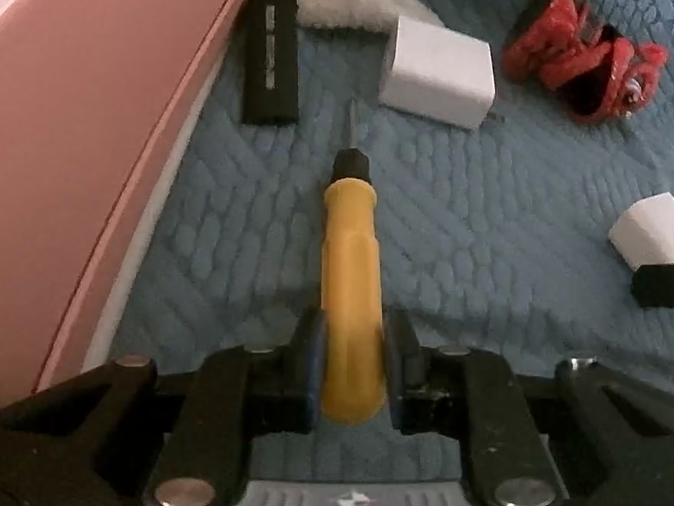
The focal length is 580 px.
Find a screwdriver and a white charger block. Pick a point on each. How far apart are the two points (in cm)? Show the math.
Screwdriver: pixel (355, 391), depth ≈ 13.3 cm
White charger block: pixel (436, 71), depth ≈ 26.2 cm
Gap across the image ≈ 10.8 cm
Depth gap = 26.2 − 13.3 = 12.9 cm
Total distance = √(gap across the image² + depth gap²) = √(10.8² + 12.9²) = 16.8 cm
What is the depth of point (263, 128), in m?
0.241
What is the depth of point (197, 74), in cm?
21.8
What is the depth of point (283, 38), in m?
0.259
